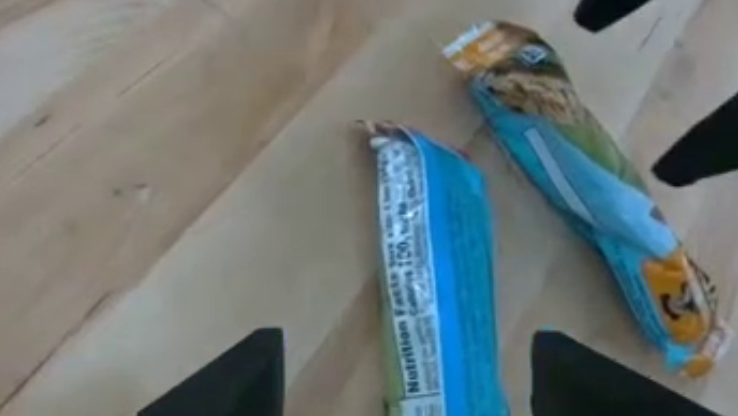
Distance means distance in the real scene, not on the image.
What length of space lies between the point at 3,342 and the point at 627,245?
0.564 feet

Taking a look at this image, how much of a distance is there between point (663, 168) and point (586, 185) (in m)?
0.02

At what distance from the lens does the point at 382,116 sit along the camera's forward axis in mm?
203

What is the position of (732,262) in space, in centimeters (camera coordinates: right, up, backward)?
(13.9, -2.1, -27.0)

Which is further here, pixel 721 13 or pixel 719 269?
pixel 721 13

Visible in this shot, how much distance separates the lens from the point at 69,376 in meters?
0.14

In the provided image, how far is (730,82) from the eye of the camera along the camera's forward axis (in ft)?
0.99

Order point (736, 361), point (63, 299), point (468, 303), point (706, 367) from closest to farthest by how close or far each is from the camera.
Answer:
point (63, 299) < point (468, 303) < point (706, 367) < point (736, 361)

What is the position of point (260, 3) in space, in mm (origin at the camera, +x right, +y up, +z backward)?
(-30, 56, -191)

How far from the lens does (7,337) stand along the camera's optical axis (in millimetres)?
139

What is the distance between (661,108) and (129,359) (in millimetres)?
217

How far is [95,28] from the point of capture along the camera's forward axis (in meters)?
0.17

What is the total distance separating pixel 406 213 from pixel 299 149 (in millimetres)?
34

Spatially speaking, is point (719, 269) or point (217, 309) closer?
point (217, 309)

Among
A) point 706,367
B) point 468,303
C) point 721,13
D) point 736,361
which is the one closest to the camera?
point 468,303

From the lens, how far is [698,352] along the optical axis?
0.22 m

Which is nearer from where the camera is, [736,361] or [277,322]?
[277,322]

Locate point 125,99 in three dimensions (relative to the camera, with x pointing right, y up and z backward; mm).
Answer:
(-58, 26, -165)

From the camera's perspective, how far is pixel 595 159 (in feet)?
0.69

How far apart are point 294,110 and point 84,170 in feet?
0.19

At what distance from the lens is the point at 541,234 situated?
0.728ft

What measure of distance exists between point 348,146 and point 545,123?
61 mm

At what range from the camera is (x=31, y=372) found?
0.14 m
